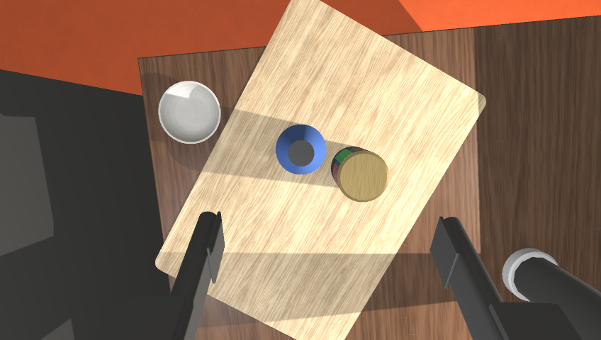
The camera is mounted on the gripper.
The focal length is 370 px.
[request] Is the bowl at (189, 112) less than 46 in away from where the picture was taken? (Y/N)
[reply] Y
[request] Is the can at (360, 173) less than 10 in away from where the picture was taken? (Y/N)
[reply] N
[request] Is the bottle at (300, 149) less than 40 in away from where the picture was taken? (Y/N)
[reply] Y
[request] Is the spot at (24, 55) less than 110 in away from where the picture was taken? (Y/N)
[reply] Y
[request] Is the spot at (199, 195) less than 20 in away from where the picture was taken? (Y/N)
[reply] N
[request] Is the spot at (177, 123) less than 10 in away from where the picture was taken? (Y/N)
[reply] N
